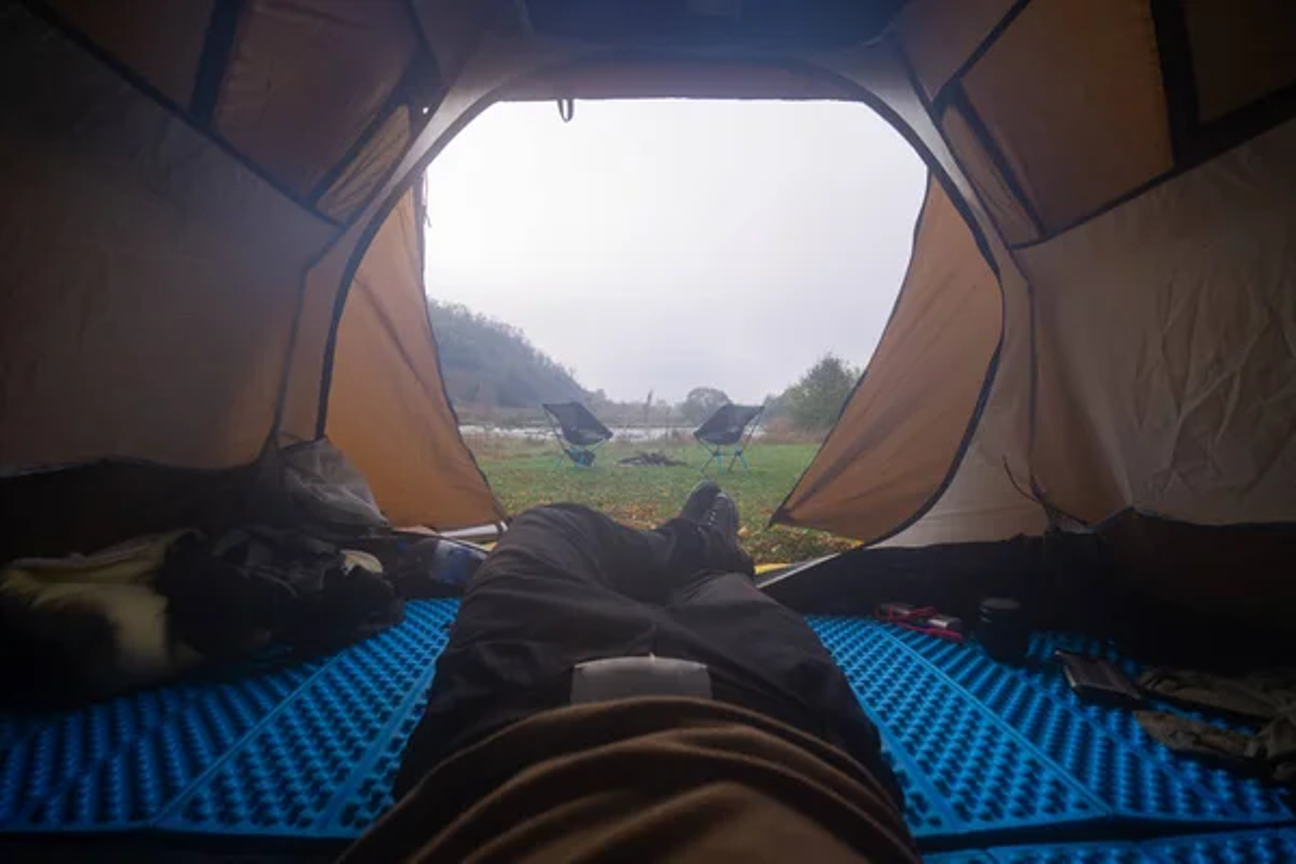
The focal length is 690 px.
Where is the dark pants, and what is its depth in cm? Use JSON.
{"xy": [625, 616], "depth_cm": 80.1}
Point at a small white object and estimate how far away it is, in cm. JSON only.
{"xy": [638, 679], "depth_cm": 70.1}
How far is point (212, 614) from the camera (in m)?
1.115
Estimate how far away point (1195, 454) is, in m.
1.094
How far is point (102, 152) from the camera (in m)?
1.003
